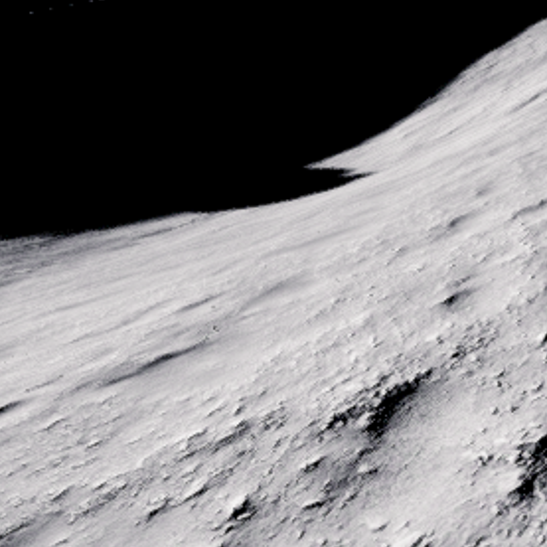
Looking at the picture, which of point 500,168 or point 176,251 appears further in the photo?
point 176,251

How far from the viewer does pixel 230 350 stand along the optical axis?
5.68 m

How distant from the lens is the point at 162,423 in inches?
182

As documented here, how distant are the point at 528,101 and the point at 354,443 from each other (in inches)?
779

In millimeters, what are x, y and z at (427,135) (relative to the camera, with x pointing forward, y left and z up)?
(23534, -6017, 5392)

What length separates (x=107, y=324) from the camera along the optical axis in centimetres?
869

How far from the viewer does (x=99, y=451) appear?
4.54m

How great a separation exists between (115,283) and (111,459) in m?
8.86

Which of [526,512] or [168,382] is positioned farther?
[168,382]

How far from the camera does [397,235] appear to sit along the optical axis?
7615 mm

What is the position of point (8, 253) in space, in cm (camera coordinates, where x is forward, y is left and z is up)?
(2506, 927, 98)

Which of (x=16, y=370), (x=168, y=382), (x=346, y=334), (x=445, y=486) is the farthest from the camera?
(x=16, y=370)

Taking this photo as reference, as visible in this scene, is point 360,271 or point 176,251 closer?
point 360,271

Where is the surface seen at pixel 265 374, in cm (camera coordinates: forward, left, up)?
(469, 2, -67)

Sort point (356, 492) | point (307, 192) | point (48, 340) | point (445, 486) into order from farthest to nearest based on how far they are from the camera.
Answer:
point (307, 192) → point (48, 340) → point (356, 492) → point (445, 486)

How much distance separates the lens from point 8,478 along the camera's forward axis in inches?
183

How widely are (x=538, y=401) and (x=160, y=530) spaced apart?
5.95 feet

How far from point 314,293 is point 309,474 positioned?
11.3ft

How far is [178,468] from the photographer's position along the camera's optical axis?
3778 mm

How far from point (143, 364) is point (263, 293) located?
1660mm

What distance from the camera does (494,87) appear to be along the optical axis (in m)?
27.1

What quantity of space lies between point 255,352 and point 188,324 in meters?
1.88

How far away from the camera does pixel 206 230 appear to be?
19.1 meters
